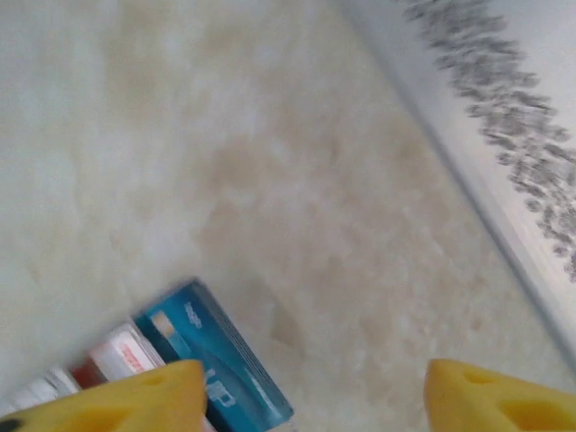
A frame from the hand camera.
<question>Along the direction of approach, how far does the blue card at (221, 372) lie ahead of the tips? I need it in m. Digits only.</question>
<answer>0.076</answer>
<question>Left or right: which way must the jaws travel to line up with the blue card at (221, 372)?</question>
<answer>left</answer>
